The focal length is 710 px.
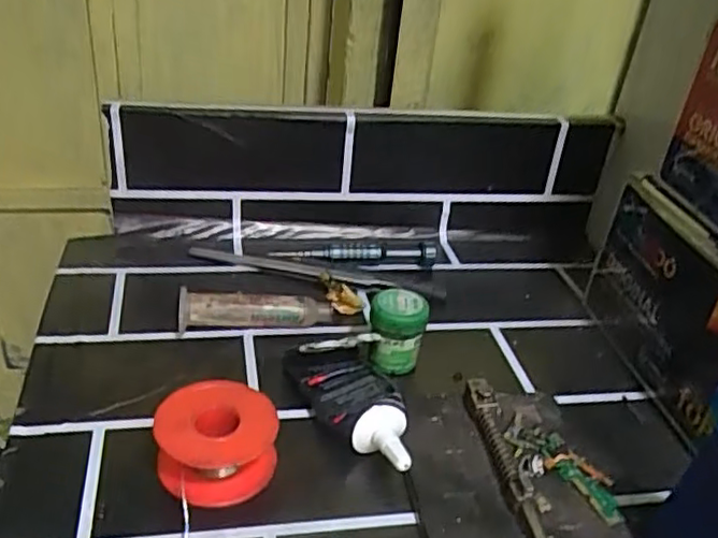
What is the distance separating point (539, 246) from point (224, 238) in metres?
0.236

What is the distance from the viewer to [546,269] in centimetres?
51.9

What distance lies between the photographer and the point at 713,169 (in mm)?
366

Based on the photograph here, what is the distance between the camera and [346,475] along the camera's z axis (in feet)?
1.082

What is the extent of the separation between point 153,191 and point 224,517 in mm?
249

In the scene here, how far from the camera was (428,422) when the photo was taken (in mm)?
354

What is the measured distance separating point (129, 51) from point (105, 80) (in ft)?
0.184

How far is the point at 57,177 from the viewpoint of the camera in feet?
3.362

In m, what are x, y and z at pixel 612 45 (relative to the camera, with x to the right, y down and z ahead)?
(0.353, -0.311, 1.017)

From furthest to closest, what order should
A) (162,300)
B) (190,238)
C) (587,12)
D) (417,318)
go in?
1. (587,12)
2. (190,238)
3. (162,300)
4. (417,318)

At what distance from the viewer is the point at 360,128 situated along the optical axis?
49.3 cm

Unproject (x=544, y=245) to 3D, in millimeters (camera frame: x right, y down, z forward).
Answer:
(141, -17, 545)

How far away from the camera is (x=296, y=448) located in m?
0.336

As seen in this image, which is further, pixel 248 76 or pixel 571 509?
pixel 248 76

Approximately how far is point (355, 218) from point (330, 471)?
23.2cm

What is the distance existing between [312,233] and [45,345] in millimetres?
198

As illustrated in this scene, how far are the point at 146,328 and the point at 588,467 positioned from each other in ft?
0.819

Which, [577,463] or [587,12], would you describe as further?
[587,12]

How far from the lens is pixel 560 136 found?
52.4cm

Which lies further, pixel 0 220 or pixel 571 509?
pixel 0 220

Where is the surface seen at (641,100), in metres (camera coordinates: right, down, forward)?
(0.200, -0.119, 0.515)

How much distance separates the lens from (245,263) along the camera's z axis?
0.470 metres

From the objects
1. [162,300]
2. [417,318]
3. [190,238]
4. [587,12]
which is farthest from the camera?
[587,12]
